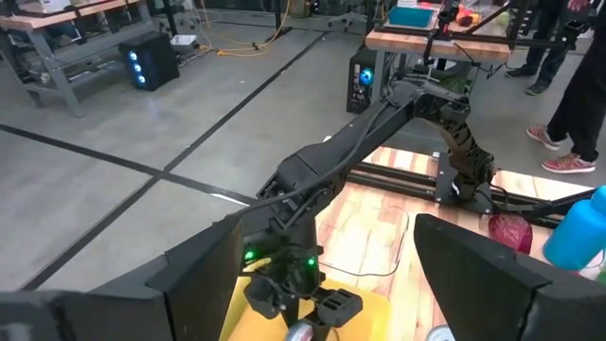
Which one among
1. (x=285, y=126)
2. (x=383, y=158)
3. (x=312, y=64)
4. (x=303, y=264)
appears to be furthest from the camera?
(x=312, y=64)

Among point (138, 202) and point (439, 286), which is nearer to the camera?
point (439, 286)

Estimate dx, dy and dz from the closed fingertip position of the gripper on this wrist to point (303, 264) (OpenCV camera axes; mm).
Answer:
(-12, 102, 297)

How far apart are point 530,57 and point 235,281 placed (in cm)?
417.7

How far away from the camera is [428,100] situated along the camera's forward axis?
16.99 inches

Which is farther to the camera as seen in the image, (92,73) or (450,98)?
(92,73)

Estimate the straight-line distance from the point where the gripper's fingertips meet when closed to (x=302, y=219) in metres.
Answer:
0.26

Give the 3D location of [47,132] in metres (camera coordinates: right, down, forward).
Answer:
(-2.309, -0.370, 2.719)

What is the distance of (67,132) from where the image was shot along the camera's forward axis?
2.71 meters

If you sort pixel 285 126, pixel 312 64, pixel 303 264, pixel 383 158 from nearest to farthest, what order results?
pixel 303 264 < pixel 383 158 < pixel 285 126 < pixel 312 64

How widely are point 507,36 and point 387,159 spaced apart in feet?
4.70

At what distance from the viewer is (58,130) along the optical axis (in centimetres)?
274.3

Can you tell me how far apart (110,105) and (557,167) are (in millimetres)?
3925

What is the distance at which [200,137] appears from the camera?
8.466ft

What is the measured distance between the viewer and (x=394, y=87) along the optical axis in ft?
1.41

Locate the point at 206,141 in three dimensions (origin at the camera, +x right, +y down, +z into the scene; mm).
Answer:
(-808, -262, 2523)

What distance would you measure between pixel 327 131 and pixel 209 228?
2525 mm

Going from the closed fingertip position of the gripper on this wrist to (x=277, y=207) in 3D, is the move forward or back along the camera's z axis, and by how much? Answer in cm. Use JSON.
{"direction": "forward", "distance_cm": 26.2}

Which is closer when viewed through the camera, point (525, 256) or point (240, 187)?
point (525, 256)

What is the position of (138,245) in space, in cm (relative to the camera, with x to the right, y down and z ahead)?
(-94.3, 41.1, 172.6)

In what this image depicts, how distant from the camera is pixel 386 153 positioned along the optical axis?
2.984 ft

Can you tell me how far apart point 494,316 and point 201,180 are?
87.36 inches

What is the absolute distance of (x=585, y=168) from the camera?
6.848 feet

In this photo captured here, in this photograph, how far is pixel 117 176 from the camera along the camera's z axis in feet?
7.25

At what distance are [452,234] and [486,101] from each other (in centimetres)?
342.2

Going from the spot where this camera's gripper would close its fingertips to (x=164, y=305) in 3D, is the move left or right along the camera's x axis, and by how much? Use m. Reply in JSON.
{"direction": "left", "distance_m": 0.036}

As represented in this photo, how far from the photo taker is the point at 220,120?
109.60 inches
